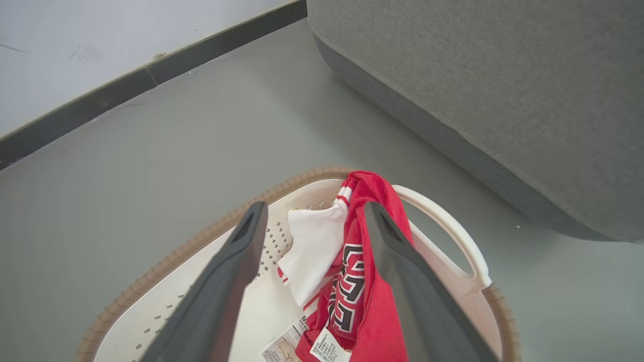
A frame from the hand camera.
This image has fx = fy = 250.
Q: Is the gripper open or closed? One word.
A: Open
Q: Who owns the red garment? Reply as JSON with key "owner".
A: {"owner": "can't tell from the photo"}
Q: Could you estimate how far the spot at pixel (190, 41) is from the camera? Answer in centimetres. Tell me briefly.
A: Estimated at 55.3 cm.
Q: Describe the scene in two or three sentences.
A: A gripper's two dark fingers reach over a white basket with a tan rim, which holds red and white clothing with visible tags. The basket sits on a grey floor. A large grey upholstered piece is at the upper right, and a pale wall with a dark baseboard is at the upper left.
